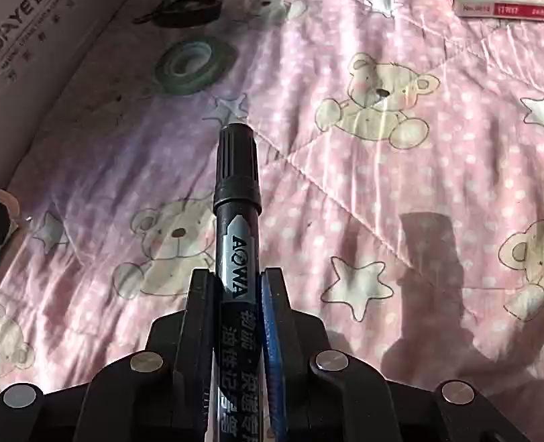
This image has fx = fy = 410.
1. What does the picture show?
A gripper's jaws are on either side of a black marker over a patterned pink cloth.
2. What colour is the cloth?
The cloth is pink.
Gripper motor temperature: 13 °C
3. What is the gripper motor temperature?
13 °C
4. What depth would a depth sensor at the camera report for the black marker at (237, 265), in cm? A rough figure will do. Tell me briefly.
About 12 centimetres.
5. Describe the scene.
A black marker with its cap on is positioned between the dark jaws of a gripper, above a pink cloth printed with teddy bears and stars. A green ring that looks like a roll of tape lies near the top left, with a dark object beyond it. Part of a red and white box shows at the top right, and shadows fall across the cloth.
